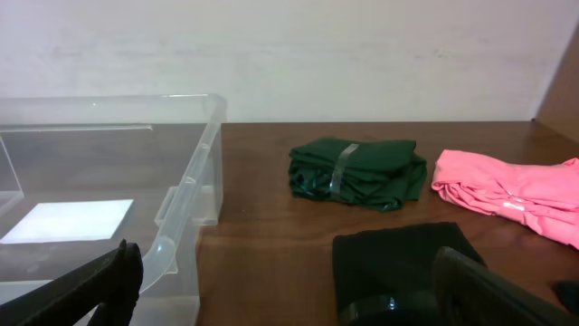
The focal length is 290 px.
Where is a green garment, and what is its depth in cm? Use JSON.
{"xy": [381, 182], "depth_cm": 36.6}
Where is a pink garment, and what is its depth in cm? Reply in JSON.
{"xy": [523, 193], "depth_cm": 34.5}
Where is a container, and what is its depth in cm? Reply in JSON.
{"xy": [95, 150], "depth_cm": 37.1}
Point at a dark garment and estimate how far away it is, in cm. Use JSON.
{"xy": [383, 258], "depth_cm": 25.3}
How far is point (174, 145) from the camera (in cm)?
37.1
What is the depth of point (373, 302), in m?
0.213
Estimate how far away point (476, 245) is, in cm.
32.1
